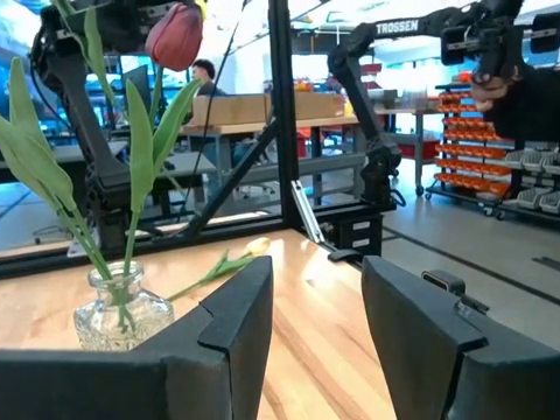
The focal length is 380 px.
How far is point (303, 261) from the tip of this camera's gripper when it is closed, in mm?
546

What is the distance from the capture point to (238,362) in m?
0.064

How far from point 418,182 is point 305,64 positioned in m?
2.098

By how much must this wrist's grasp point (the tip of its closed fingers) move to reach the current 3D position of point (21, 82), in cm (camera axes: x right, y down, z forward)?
(-19.6, -11.1, 16.1)

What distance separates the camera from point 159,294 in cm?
56.1

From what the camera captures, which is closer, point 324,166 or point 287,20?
point 287,20

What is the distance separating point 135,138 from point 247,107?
237.7cm

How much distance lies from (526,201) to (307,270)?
3.442m

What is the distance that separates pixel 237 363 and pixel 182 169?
51.29 inches

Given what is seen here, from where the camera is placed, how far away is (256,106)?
2.577m

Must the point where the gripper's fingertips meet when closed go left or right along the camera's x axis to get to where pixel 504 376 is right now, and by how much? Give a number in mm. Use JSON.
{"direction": "right", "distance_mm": 18}

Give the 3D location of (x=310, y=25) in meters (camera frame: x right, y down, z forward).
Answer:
(0.404, -2.415, 4.940)

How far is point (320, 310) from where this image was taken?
19.28 inches

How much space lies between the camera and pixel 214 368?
0.169ft

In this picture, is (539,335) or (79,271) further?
(539,335)

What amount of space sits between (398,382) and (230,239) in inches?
28.25

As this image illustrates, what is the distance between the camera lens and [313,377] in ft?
1.208

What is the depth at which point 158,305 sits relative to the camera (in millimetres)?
333

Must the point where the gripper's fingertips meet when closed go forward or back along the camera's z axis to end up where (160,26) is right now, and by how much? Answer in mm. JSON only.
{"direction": "forward", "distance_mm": 147}

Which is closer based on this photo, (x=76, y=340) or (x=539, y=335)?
(x=76, y=340)

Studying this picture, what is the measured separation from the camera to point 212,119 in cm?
248.6

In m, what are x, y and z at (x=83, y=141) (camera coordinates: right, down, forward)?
(-0.340, -0.118, 0.655)

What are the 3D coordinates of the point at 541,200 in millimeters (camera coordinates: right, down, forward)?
(2237, -84, 3177)

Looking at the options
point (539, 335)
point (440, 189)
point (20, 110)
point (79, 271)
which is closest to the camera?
point (20, 110)

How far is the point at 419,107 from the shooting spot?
4.236m

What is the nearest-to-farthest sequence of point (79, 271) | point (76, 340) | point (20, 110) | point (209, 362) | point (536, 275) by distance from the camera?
1. point (209, 362)
2. point (20, 110)
3. point (76, 340)
4. point (79, 271)
5. point (536, 275)

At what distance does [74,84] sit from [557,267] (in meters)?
2.884
